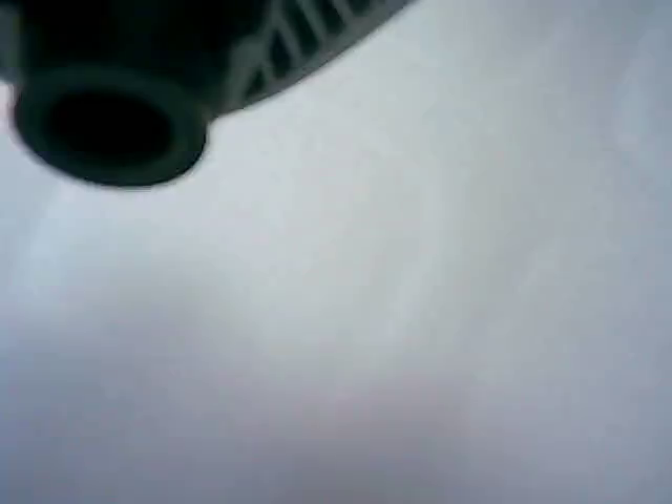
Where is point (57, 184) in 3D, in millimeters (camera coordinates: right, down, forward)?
(-104, -24, 170)

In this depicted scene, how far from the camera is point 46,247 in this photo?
179mm

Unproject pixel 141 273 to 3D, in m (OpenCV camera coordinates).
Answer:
(-0.079, 0.008, 0.182)

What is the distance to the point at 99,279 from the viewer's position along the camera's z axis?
0.183 meters

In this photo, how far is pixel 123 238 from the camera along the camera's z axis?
17.7 cm

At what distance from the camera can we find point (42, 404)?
0.204m

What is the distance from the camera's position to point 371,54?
6.05 inches

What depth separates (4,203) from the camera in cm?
17.3

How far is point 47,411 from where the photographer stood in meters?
0.205

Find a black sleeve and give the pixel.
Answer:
[105, 125]

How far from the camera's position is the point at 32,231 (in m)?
0.177
